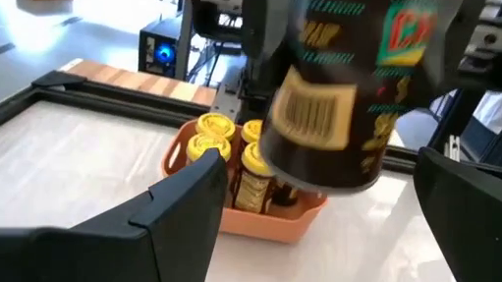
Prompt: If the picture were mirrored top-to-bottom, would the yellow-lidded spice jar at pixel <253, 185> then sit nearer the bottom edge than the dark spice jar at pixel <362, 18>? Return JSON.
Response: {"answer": "no"}

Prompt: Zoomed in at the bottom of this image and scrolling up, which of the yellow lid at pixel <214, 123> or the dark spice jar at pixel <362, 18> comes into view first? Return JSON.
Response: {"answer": "the yellow lid"}

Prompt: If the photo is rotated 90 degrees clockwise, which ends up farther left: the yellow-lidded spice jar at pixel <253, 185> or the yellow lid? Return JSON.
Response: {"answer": "the yellow-lidded spice jar"}

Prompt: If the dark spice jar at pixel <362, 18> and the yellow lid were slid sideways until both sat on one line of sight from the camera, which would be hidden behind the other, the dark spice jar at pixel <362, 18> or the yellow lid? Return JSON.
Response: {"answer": "the yellow lid"}

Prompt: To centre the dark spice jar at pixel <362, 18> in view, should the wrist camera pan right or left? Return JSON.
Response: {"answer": "right"}

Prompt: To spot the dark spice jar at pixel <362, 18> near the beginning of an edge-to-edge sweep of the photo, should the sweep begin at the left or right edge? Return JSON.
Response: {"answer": "right"}

